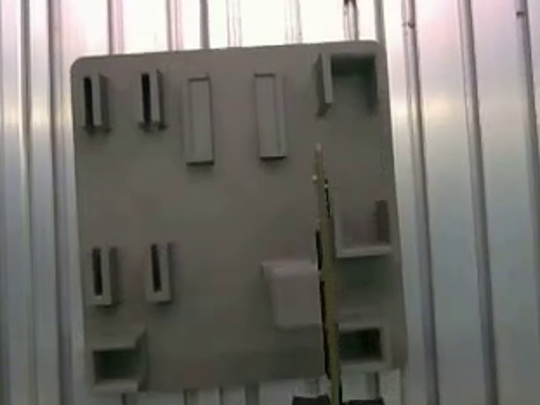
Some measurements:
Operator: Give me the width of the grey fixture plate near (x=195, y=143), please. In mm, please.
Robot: 201 mm
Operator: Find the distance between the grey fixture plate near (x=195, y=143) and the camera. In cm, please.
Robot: 43.8 cm
